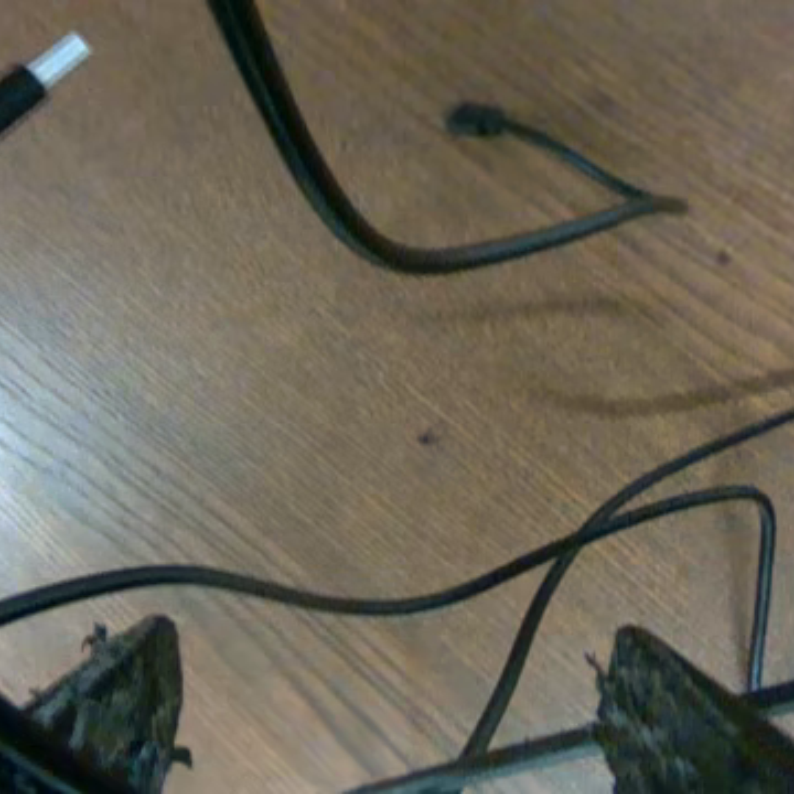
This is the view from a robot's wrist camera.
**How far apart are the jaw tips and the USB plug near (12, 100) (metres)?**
About 0.255 m

